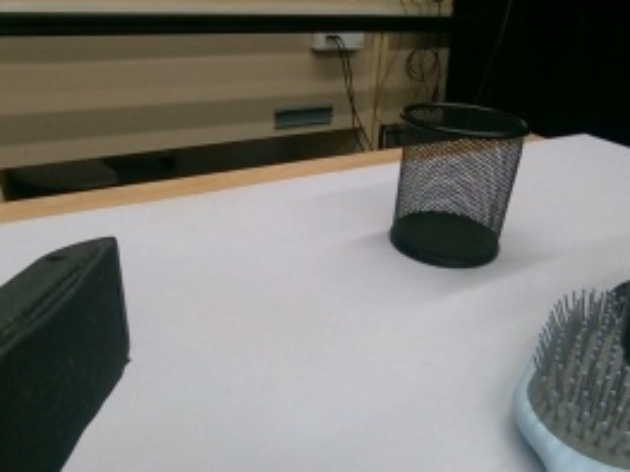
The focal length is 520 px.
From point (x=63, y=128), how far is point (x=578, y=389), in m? 1.404 meters
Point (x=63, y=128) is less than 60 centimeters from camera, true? No
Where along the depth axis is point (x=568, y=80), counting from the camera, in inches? 49.2 inches
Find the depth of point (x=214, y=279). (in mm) 338 millimeters
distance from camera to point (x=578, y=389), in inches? 8.2 inches
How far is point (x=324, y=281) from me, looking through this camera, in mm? 340 millimeters
